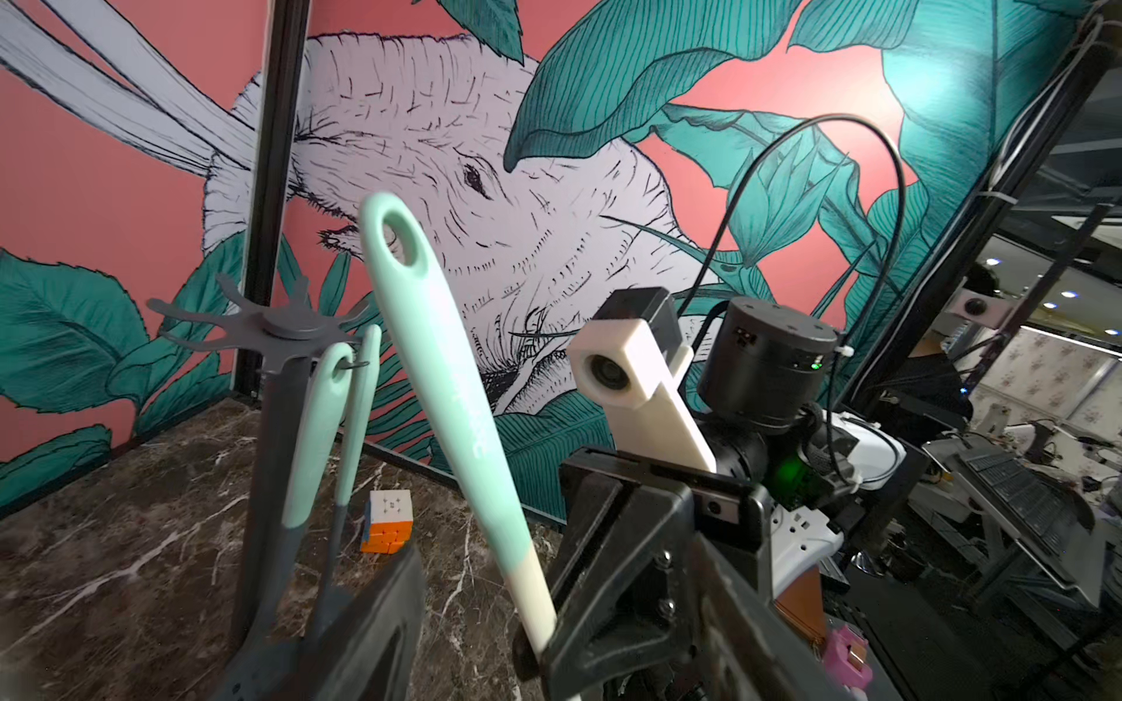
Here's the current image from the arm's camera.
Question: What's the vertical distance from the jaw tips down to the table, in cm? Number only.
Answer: 42.9

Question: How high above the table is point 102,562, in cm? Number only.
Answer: 0.0

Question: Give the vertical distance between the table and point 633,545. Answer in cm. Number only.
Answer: 39.9

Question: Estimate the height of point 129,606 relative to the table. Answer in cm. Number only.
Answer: 0.0

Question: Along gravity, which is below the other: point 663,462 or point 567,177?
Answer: point 663,462

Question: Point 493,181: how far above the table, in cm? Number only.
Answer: 48.1

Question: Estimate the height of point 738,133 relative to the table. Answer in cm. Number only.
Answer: 66.3

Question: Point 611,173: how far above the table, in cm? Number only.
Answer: 55.5

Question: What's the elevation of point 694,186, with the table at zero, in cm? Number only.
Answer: 58.2

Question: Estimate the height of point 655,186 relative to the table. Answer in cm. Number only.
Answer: 56.2

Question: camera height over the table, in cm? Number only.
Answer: 50.4

